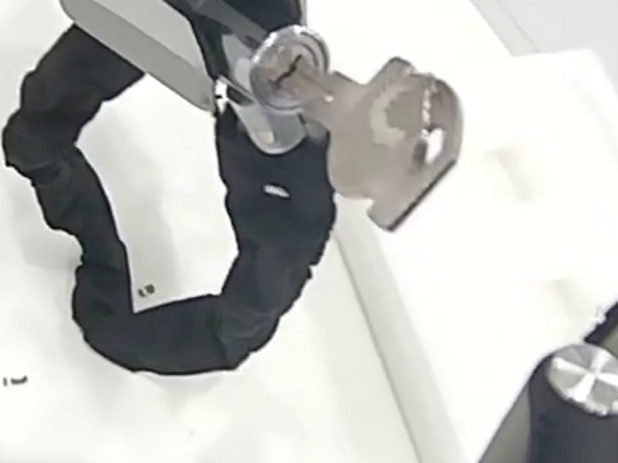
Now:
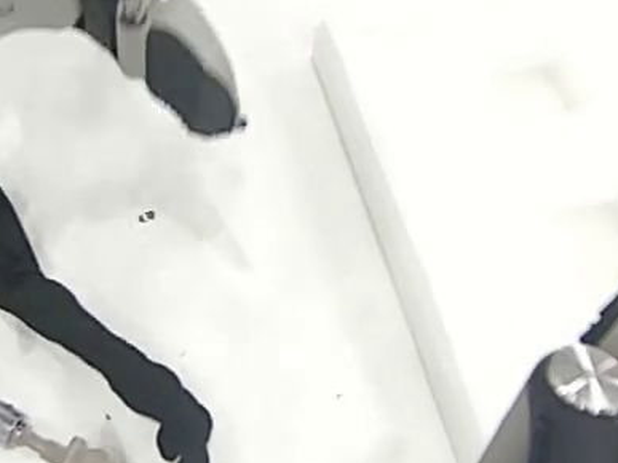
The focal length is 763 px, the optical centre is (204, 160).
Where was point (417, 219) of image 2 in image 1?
[411, 299]
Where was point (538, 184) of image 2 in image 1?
[506, 263]
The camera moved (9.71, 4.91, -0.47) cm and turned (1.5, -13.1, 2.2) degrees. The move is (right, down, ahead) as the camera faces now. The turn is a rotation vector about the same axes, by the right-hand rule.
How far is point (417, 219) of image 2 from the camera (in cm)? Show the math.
Same point in image 1: (411, 299)
Lens distortion: small
With the camera's turn undone = (411, 299) rotated by (-1.5, 13.1, -2.2) degrees = (623, 322)
Disparity in x = 623 - 417 = 206 px
Pixels from centre = 623 - 204 = 419 px
Depth = (focal length * move right - pixels from centre * move ahead) / disparity = (763 * 9.71 - 419 * (-0.47)) / 206 = (7408.73 - (-196.93)) / 206 = 7605.66 / 206 = 36.9 cm
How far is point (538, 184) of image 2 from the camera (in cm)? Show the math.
Same point in image 1: (506, 263)
Lens distortion: too large to triangulate
Estimated depth ~ 38.2 cm
